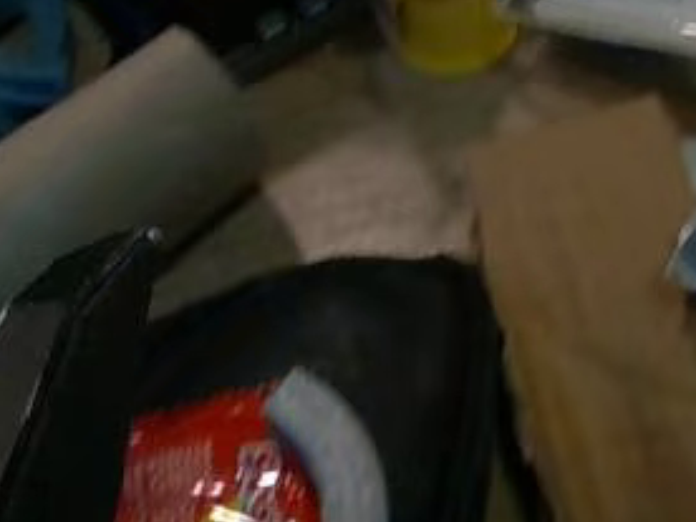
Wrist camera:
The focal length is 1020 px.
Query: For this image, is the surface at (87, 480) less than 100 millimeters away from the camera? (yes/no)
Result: yes
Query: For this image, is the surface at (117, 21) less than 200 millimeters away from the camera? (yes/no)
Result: no
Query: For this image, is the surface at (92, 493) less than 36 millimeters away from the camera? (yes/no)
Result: no
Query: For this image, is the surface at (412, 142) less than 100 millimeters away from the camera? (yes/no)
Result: no
